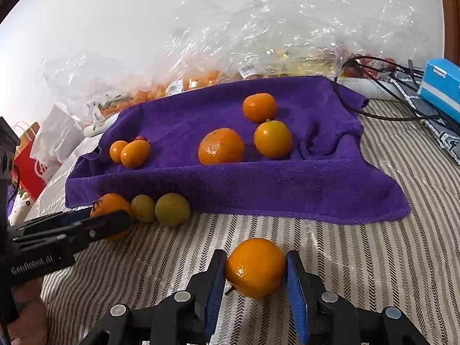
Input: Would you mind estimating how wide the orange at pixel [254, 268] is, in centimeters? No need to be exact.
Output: I'd estimate 3 cm.
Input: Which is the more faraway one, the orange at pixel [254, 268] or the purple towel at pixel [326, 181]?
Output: The purple towel is more distant.
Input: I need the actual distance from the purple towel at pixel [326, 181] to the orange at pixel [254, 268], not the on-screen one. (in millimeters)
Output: It's about 72 mm.
